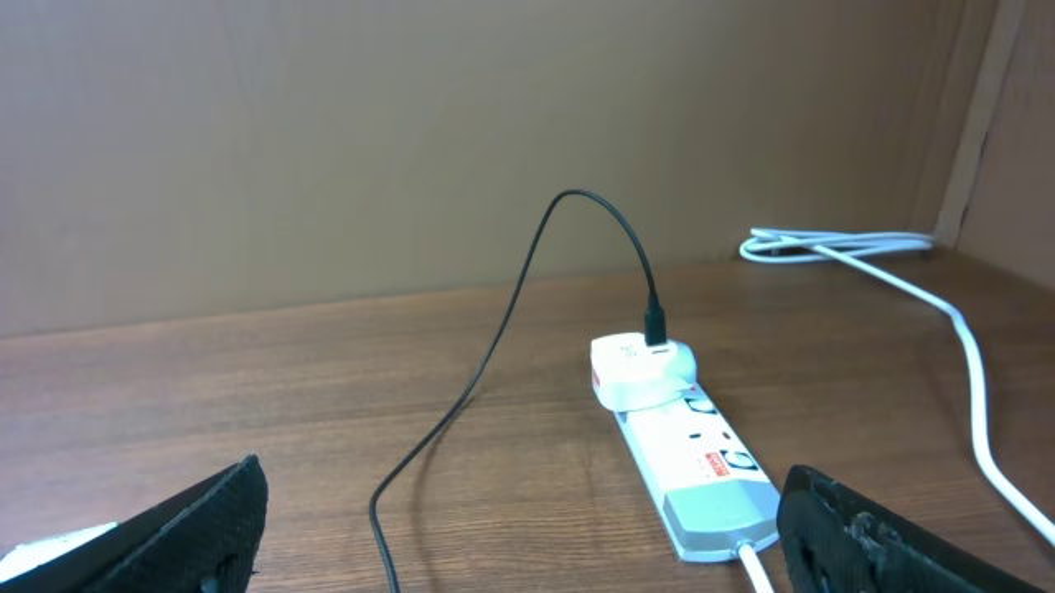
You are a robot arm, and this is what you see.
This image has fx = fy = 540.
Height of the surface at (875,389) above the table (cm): 0.0
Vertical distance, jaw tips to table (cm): 18.7
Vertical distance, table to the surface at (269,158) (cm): 17.0
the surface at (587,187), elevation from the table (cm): 10.3
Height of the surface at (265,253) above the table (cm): 6.7
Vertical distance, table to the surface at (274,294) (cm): 1.6
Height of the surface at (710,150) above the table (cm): 13.0
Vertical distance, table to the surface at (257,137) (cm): 19.2
